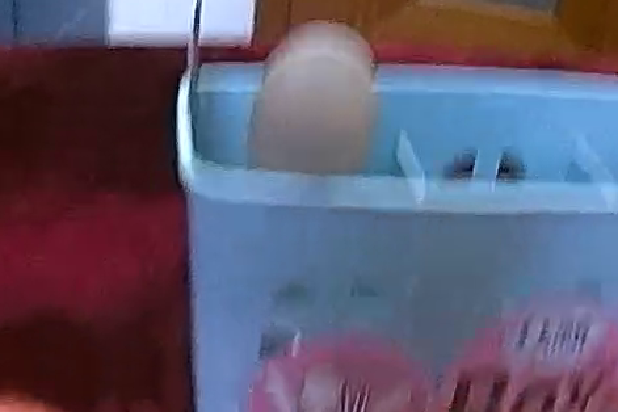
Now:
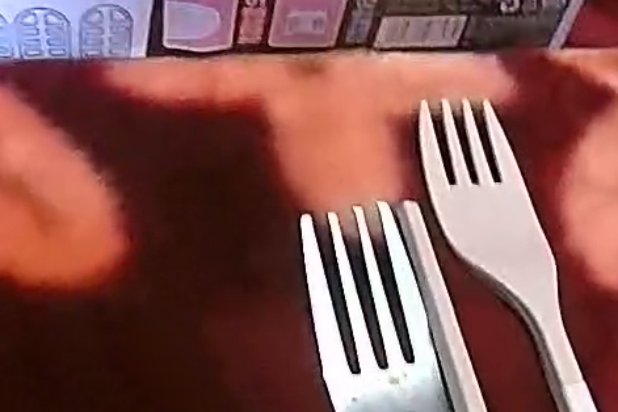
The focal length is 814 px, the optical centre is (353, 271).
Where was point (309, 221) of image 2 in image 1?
out of view
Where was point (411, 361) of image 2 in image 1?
out of view
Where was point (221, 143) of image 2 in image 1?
out of view
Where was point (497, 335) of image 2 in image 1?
out of view
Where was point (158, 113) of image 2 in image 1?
out of view
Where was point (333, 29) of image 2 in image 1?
out of view
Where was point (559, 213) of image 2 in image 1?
out of view
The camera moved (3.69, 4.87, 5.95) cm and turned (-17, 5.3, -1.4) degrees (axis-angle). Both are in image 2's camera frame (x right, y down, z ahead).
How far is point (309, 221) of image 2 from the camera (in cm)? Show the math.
Same point in image 1: out of view, so can't triangulate
Depth ≈ 17.7 cm
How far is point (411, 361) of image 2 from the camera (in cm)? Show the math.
Same point in image 1: out of view, so can't triangulate
Depth ≈ 15.9 cm
